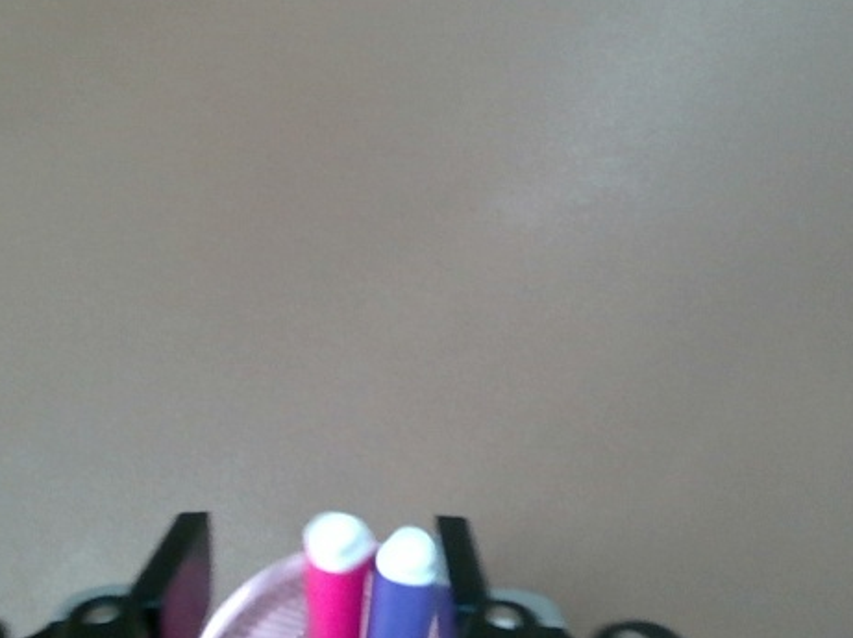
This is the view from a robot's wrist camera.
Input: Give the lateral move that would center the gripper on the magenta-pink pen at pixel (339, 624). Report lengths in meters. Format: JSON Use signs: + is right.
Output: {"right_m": 0.003}
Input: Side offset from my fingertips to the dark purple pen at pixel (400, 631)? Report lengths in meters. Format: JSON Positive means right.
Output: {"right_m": 0.017}
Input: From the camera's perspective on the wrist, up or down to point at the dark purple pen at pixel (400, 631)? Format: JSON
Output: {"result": "down"}
